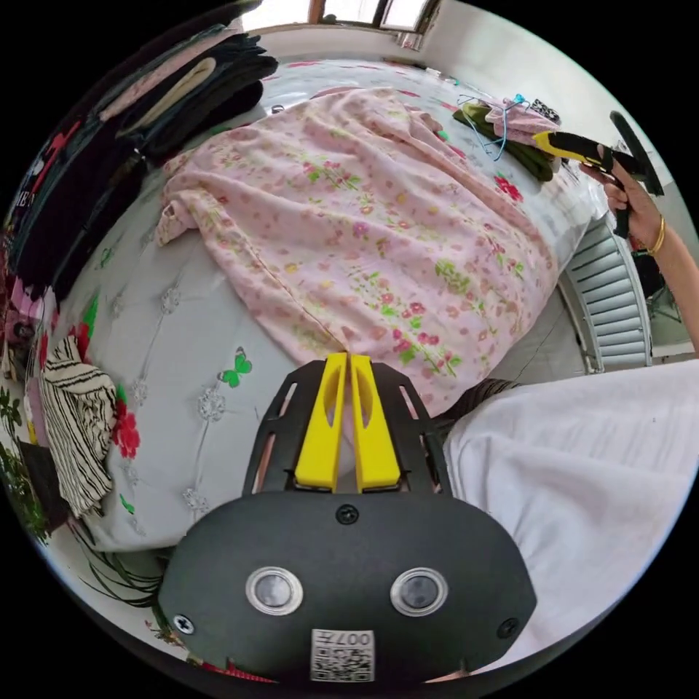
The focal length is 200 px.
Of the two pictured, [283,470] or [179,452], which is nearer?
[283,470]

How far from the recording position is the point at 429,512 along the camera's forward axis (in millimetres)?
46

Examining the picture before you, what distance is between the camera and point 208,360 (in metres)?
0.194

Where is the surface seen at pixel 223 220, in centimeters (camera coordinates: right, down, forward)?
(-16.3, -17.0, 19.6)

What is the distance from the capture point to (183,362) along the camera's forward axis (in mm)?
191

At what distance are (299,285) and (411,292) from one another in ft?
0.392

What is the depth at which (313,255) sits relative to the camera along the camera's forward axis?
0.706 feet

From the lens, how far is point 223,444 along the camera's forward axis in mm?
181

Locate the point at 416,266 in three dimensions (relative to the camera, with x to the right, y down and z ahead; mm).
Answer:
(73, -99, 211)

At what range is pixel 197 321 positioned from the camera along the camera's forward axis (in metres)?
0.198

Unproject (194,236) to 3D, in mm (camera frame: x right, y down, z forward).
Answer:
(-220, -166, 206)

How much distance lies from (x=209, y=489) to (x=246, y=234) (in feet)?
1.009

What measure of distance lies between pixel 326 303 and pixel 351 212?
5.12 inches

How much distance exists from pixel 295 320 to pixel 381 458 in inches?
6.54

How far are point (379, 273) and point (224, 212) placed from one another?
0.717 ft

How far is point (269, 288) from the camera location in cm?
19.7

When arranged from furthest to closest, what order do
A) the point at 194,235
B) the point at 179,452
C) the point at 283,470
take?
the point at 194,235
the point at 179,452
the point at 283,470

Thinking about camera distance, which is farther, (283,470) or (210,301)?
(210,301)

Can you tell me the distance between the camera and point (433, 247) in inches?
8.20

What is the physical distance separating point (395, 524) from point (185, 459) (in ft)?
0.843

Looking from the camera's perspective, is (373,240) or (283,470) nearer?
(283,470)

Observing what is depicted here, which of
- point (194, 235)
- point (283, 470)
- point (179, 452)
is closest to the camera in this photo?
point (283, 470)

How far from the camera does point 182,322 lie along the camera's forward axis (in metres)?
0.196
